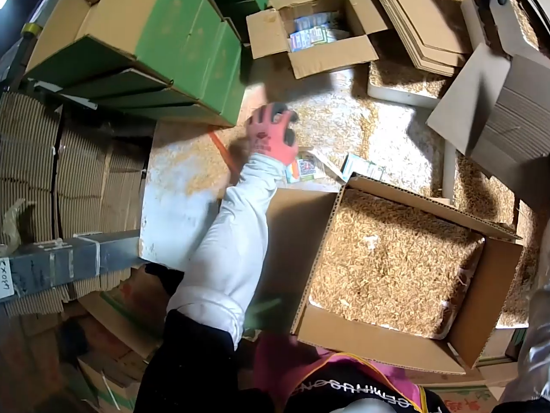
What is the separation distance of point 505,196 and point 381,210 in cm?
35.0

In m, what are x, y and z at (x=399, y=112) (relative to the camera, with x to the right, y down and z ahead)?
(0.282, -0.220, 0.527)

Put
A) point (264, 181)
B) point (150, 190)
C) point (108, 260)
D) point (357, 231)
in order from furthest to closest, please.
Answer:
point (150, 190), point (108, 260), point (264, 181), point (357, 231)

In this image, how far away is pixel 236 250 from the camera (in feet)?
1.150

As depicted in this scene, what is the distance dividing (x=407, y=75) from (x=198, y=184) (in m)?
0.550

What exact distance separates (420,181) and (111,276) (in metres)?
0.999

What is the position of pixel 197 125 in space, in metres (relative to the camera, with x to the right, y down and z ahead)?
(-0.199, -0.204, 0.619)

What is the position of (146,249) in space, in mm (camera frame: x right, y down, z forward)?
(-371, 120, 677)

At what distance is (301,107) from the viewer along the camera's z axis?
578 millimetres

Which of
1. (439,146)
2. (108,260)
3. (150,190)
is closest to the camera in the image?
(439,146)

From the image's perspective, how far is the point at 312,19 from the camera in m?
0.517

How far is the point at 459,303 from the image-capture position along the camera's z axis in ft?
1.026

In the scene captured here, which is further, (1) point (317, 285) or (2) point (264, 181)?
(2) point (264, 181)

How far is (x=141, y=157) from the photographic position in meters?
0.805

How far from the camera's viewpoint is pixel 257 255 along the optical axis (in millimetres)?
364

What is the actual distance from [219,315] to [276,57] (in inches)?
23.09

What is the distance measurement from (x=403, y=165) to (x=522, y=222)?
32.2 cm

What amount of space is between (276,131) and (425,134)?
35.9cm

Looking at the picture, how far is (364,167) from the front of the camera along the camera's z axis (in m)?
0.538

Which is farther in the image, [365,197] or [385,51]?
[385,51]

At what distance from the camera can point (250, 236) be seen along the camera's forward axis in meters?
0.375

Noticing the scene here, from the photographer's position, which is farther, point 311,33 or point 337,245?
point 311,33

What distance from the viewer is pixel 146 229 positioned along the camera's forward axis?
68.0 cm
